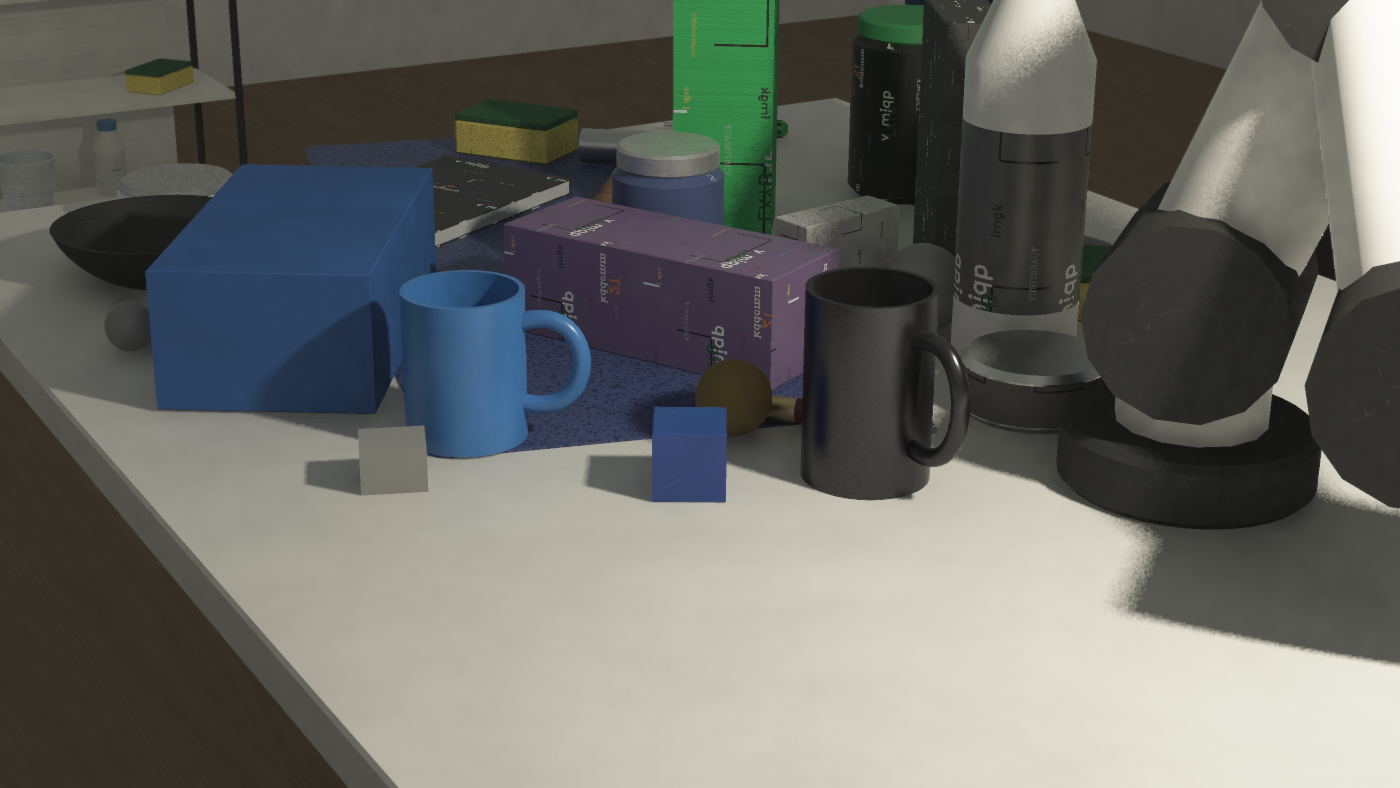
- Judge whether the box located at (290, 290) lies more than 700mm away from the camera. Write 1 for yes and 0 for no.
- 1
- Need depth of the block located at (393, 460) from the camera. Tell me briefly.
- The block located at (393, 460) sits 1134mm from the camera.
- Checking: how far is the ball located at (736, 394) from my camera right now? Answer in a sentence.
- Measured from the camera, the ball located at (736, 394) is 1189mm away.
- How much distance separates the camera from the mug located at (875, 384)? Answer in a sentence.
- The camera is separated from the mug located at (875, 384) by 1114mm.
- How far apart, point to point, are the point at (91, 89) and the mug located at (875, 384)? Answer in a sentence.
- The distance from the point at (91, 89) to the mug located at (875, 384) is 2501mm.
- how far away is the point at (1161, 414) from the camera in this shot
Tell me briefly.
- The scene depth at the point at (1161, 414) is 1099mm.
